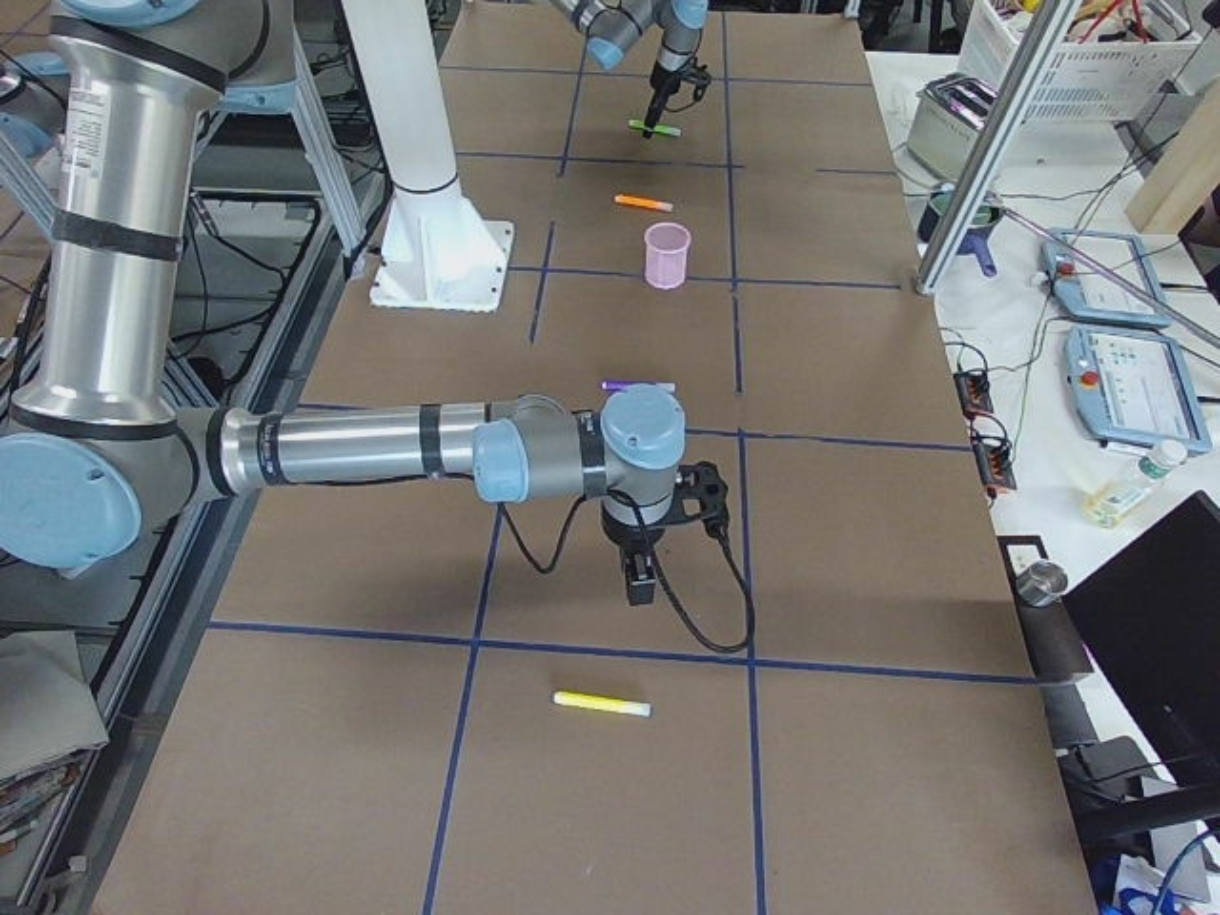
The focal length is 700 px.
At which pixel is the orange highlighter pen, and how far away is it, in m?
(622, 199), 1.612 m
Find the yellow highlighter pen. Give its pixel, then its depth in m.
(572, 700), 0.970 m
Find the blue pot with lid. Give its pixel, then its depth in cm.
(988, 214), 163.4 cm
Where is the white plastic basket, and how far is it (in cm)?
(1112, 60), 184.3 cm
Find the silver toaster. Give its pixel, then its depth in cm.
(950, 111), 177.0 cm
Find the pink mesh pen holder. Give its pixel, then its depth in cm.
(666, 258), 141.7 cm
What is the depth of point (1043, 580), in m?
1.101
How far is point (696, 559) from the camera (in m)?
1.098
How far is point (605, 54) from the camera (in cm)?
155.6
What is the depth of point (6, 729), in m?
1.512
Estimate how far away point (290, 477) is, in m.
0.738
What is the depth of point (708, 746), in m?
0.943
